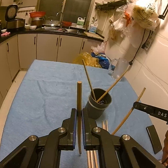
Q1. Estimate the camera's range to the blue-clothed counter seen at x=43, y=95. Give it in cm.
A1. 37.5cm

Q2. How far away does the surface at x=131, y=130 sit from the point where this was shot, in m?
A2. 0.345m

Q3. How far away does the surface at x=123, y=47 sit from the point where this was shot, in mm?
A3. 924mm

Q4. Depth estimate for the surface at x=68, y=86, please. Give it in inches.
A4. 18.3in

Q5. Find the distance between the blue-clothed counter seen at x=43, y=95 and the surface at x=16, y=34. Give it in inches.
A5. 53.1in

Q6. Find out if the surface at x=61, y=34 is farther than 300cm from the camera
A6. No

